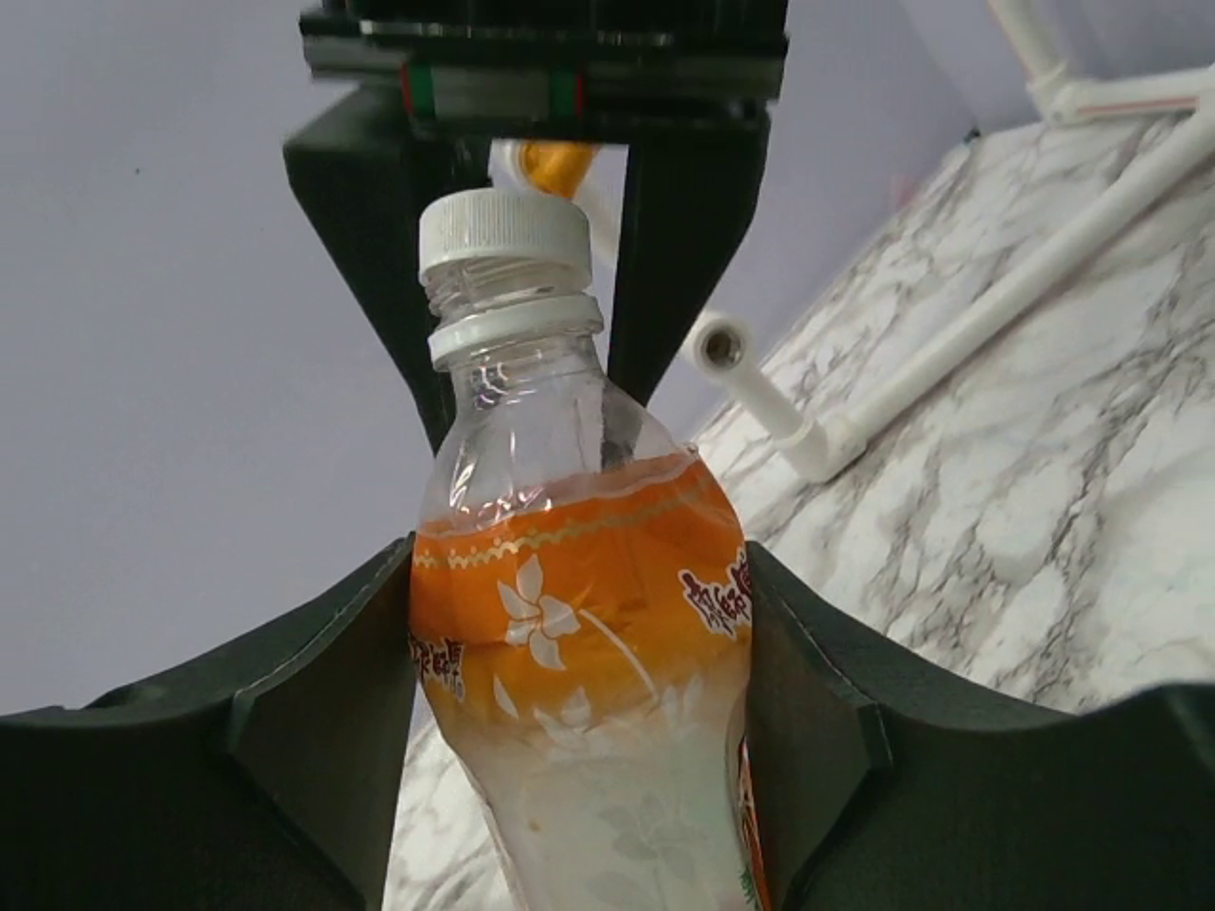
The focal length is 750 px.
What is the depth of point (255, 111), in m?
0.582
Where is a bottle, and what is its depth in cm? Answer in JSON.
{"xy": [579, 587], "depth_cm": 10.2}
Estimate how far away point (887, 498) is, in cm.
48.2
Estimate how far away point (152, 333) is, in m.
0.592
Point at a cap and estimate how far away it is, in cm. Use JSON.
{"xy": [475, 223], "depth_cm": 11.1}
